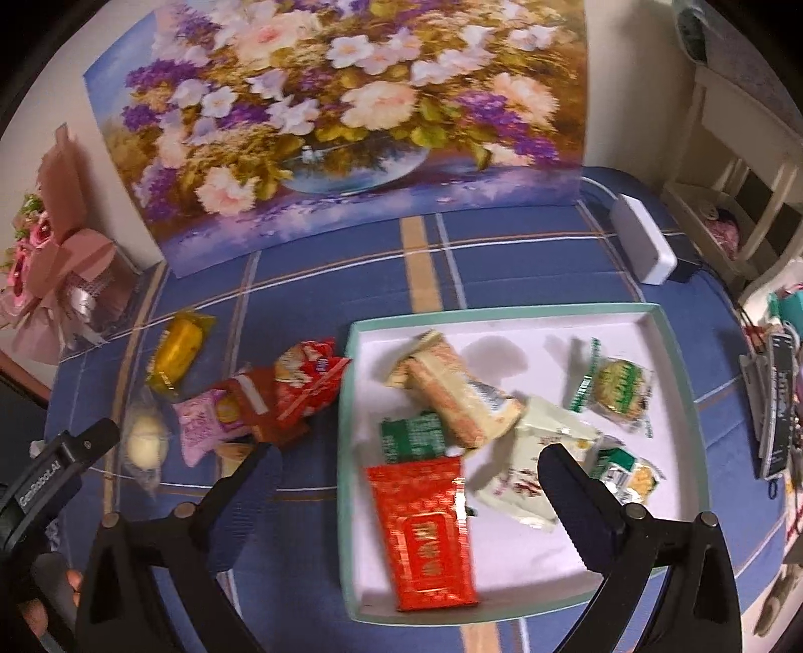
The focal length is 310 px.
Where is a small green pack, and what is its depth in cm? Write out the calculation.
Location: (411, 436)
Endpoints: (381, 443), (445, 432)
Size in the image = √((445 − 381)² + (443 − 432)²) = 65 px
Physical size ≈ 4.4 cm
Depth = focal length × physical size / size in the image = 310 × 4.4 / 65 = 21.0 cm
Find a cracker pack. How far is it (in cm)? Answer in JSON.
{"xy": [630, 474], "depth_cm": 16.3}
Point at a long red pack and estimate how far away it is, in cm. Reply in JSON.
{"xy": [426, 532], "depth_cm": 17.1}
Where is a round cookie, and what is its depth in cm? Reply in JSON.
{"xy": [620, 390], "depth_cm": 20.1}
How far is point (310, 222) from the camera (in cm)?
34.2
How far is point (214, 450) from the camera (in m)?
0.245
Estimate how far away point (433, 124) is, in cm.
25.8
